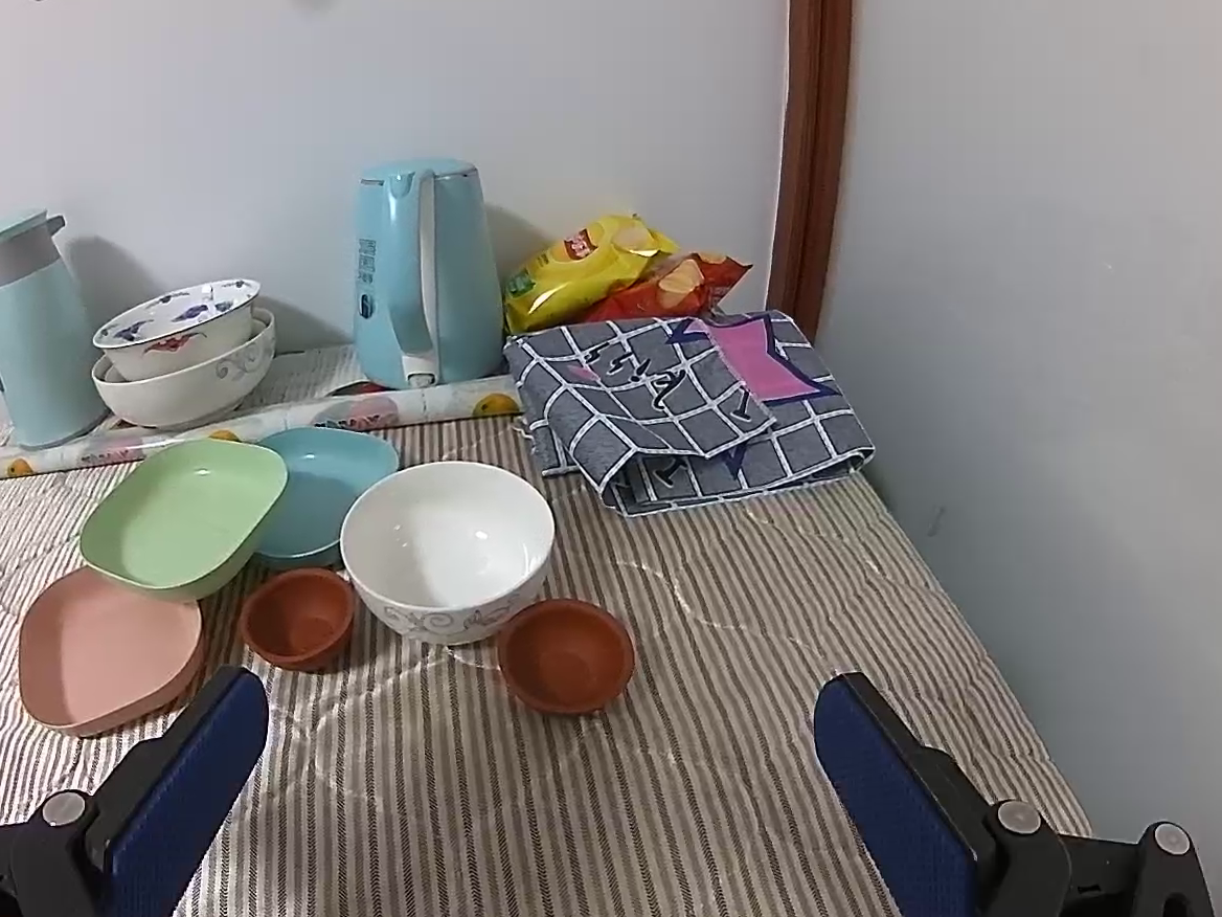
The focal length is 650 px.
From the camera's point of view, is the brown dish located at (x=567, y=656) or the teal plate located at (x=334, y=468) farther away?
The teal plate.
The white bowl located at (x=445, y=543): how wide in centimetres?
11.9 centimeters.
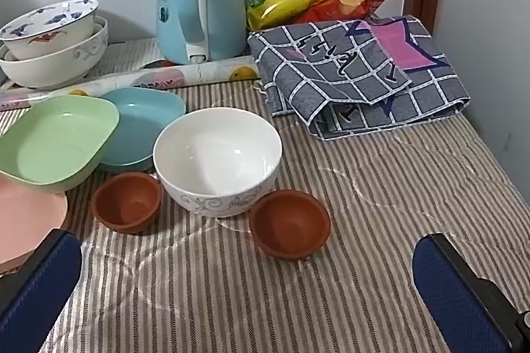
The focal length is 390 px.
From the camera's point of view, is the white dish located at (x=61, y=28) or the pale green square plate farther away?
The white dish.
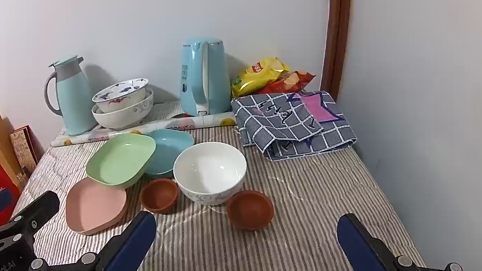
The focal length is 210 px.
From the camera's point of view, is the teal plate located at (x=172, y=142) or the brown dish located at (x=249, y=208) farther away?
The teal plate.
